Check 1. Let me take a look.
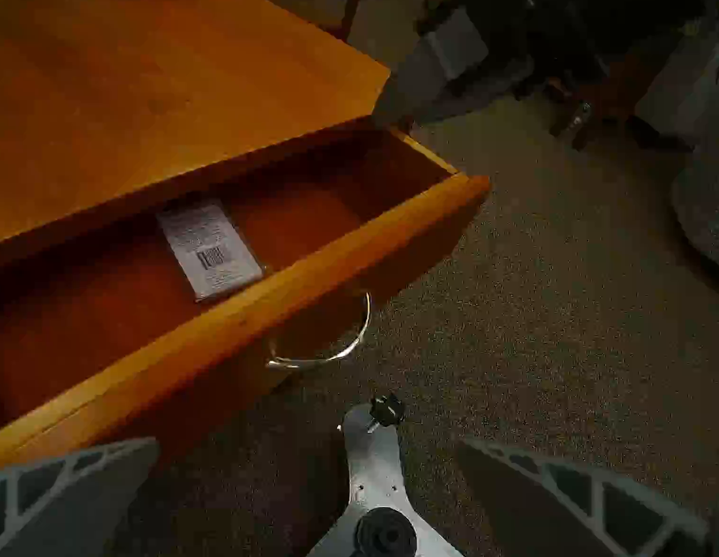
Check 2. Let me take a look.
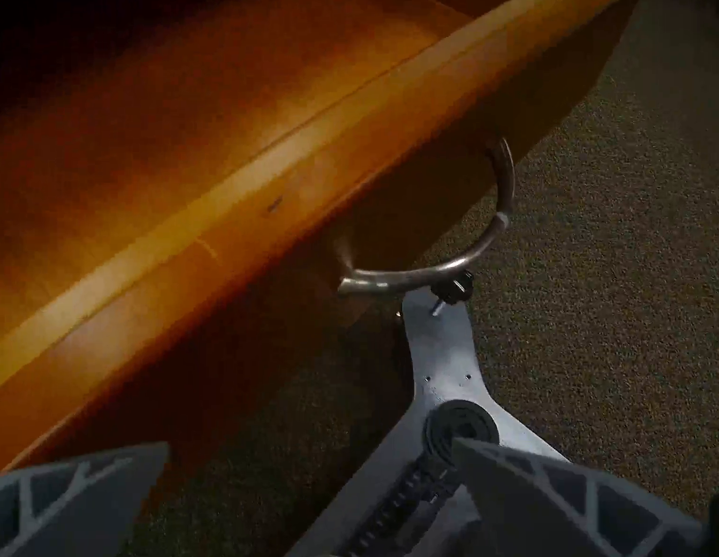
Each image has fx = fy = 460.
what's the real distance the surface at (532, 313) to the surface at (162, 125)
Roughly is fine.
Approximately 29 inches
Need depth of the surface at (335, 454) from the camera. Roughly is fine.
Approximately 25 inches
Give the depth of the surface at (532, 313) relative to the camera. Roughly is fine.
Approximately 33 inches
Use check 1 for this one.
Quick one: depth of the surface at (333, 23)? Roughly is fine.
Approximately 94 inches
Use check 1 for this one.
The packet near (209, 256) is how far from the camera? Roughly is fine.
Approximately 14 inches
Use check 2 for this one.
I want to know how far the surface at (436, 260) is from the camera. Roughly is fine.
Approximately 34 inches
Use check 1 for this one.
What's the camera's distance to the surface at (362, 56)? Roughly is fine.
Approximately 21 inches
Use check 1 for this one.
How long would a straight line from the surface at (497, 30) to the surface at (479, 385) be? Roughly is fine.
Approximately 38 inches
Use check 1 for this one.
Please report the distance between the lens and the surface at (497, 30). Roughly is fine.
Approximately 8 inches
